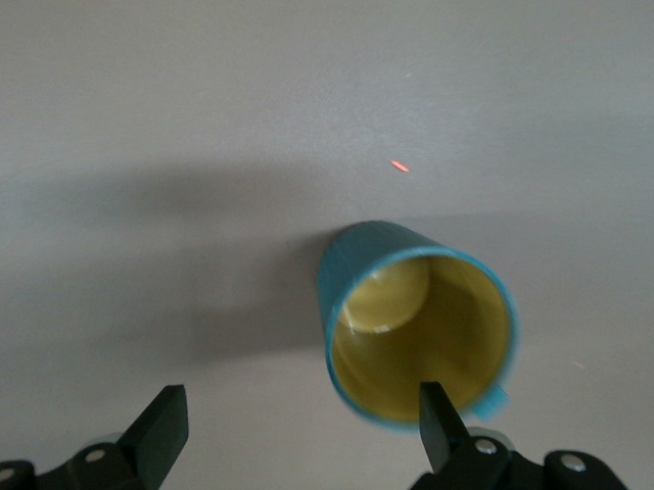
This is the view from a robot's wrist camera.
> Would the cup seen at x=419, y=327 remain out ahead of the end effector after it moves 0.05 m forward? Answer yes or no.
Yes
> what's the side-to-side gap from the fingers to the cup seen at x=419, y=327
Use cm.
Right: 7 cm
